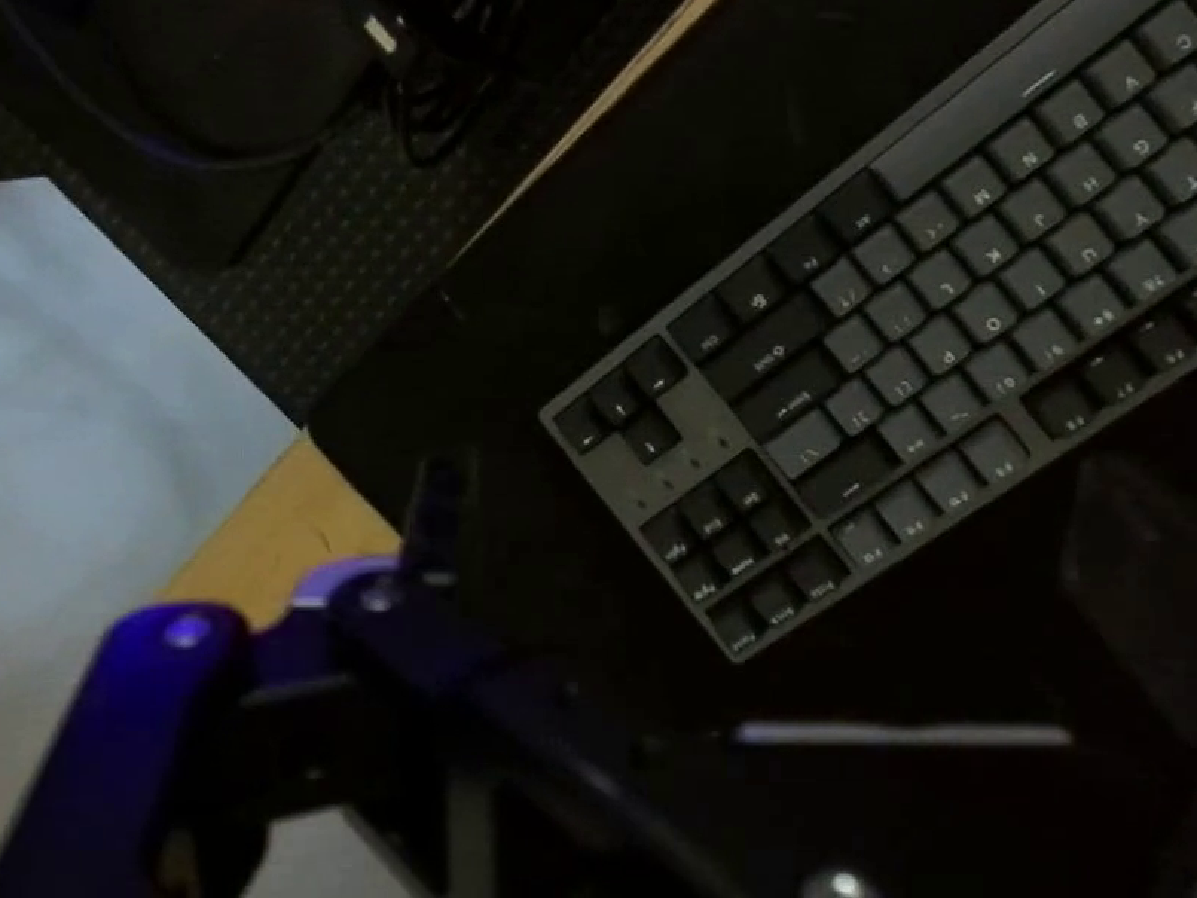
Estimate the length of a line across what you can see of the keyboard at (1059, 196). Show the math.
Physical size ≈ 13.6 cm
Edge pixels: (970, 62), (1179, 376)
Size in the image = √((1179 - 970)² + (376 - 62)²) = 377 px
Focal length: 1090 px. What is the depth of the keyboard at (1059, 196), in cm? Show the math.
Depth = focal length × physical size / size in the image = 1090 × 13.6 / 377 = 39.3 cm
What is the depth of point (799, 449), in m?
0.43
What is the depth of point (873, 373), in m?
0.42
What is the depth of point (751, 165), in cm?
42.5
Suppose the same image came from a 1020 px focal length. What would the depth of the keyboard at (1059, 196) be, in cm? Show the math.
Depth = focal length × physical size / size in the image = 1020 × 13.6 / 377 = 36.8 cm
